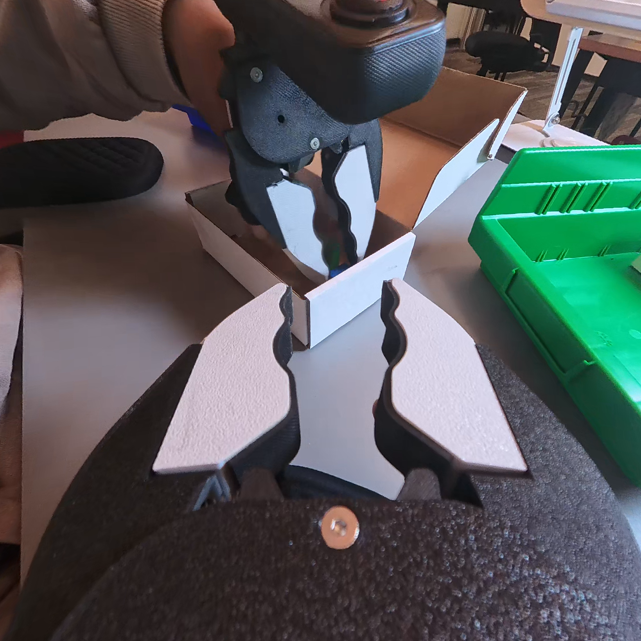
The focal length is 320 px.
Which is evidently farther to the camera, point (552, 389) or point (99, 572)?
point (552, 389)

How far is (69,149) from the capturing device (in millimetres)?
377

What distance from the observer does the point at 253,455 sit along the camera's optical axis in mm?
68

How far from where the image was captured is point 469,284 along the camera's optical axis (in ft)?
0.888

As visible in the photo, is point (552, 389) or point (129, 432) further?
point (552, 389)

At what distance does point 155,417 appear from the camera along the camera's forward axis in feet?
0.246

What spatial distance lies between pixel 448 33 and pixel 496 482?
19.946ft

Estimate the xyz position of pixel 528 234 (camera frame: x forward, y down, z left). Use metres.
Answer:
(0.262, -0.075, -0.183)

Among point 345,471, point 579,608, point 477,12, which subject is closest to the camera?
point 579,608

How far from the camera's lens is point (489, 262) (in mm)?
242

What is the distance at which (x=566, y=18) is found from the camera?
1.171ft

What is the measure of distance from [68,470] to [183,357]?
14.9 cm

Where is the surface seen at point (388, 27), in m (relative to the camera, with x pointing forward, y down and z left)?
(0.082, -0.081, -0.019)

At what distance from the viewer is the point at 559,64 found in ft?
10.723

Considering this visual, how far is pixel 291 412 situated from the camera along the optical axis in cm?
7.4

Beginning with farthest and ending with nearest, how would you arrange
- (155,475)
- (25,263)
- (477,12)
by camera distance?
(477,12) → (25,263) → (155,475)

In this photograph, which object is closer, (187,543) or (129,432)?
(187,543)

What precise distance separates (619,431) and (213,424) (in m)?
0.202

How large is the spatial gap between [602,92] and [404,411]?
7.151ft

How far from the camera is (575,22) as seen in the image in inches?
13.93

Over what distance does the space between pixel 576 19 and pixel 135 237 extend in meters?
0.570

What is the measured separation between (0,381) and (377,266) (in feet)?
0.788

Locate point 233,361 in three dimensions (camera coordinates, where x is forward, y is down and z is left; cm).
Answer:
(8.9, 1.1, 2.3)
